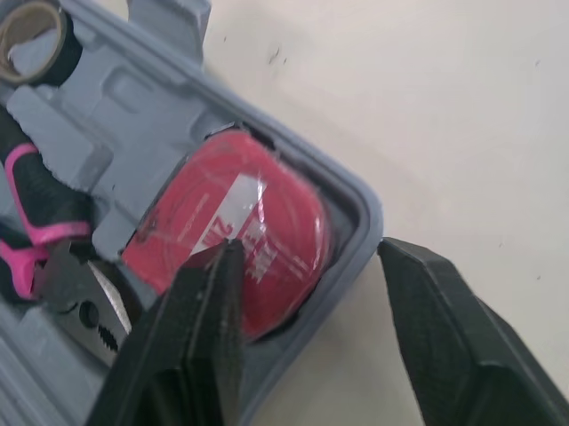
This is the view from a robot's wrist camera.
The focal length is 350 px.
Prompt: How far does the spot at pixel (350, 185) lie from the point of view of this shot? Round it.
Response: 0.10 m.

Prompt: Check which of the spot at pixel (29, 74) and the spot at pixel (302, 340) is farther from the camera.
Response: The spot at pixel (29, 74).

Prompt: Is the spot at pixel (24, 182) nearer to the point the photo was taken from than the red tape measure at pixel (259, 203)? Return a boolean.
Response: False

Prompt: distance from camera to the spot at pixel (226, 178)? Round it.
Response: 0.10 m.

